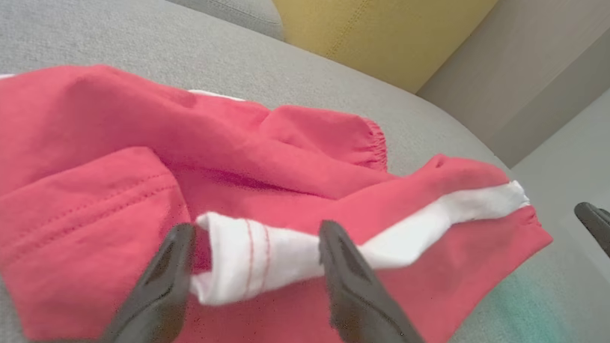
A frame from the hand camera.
### Pixel column 587, row 6 from pixel column 120, row 127, distance (inches)?
Around 32.2 inches

### depth of pixel column 587, row 6
Measure in inches.
Around 26.7 inches

### Roughly how far is pixel column 109, row 111 from pixel column 129, row 310 in the actual scene (inches)?
Around 2.8 inches

### How far away does pixel column 109, row 111 sit from the point where this was shot (inches)?
Around 4.5 inches

### Depth estimate for pixel column 293, row 93, please. Measure in inches.
Around 12.3 inches

### How much farther than pixel column 221, row 296 is pixel column 519, row 31 from the camera (inches)?
Around 25.7 inches

### For the log: distance between pixel column 293, row 93 and pixel column 519, row 31 (inches)?
Around 24.7 inches

### What depth would a depth sensor at the camera report for pixel column 120, row 127 (inches)?
Around 4.6 inches

